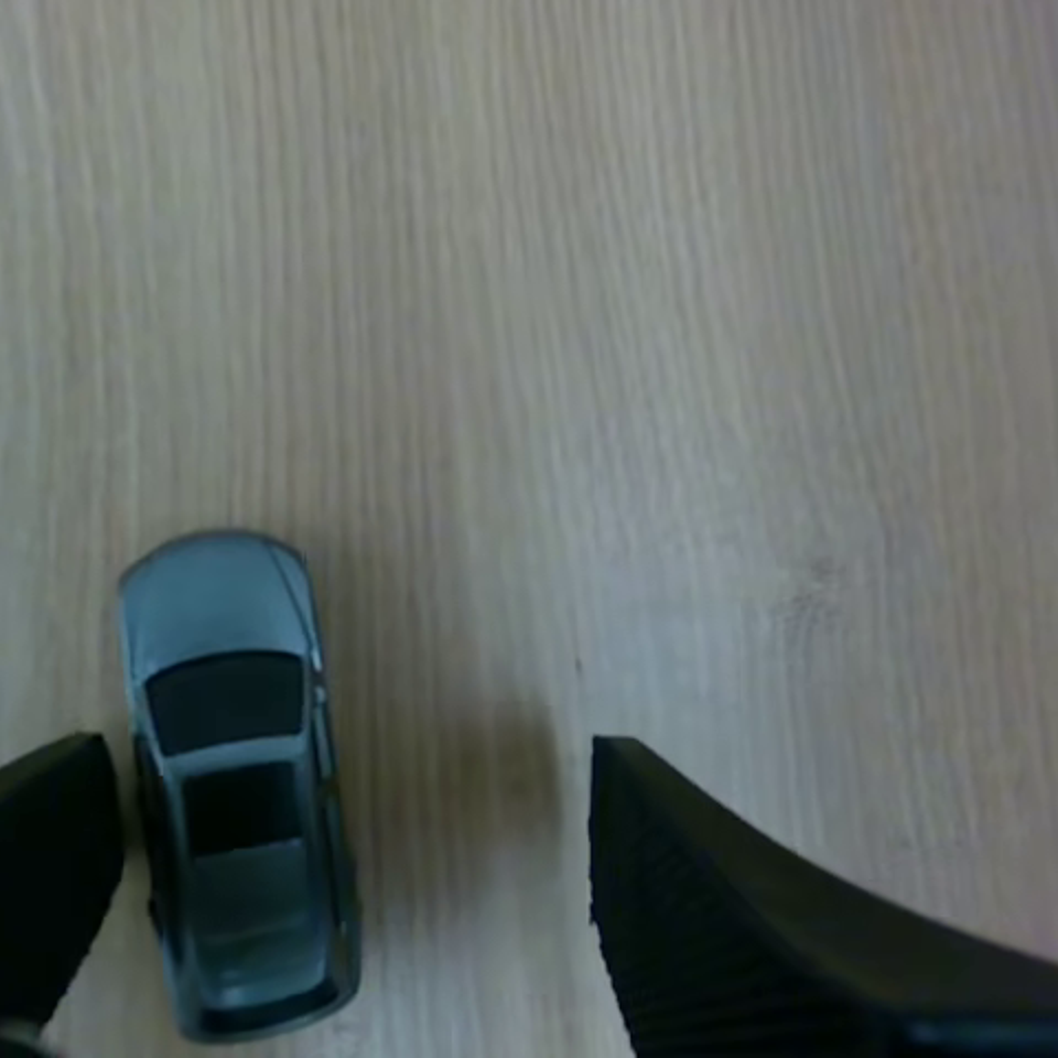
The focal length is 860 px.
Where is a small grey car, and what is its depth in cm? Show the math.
Position in the image: (236, 816)
Edges: (140, 796), (335, 774)
Apparent size = √((335 - 140)² + (796 - 774)²) = 196 px
Real size ≈ 2.5 cm
Depth = focal length · real size / apparent size = 860 · 2.5 / 196 = 11.0 cm
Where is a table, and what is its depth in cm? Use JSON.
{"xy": [664, 333], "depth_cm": 14.4}
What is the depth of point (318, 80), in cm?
13.8
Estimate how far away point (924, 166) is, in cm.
15.4
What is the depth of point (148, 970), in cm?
12.3
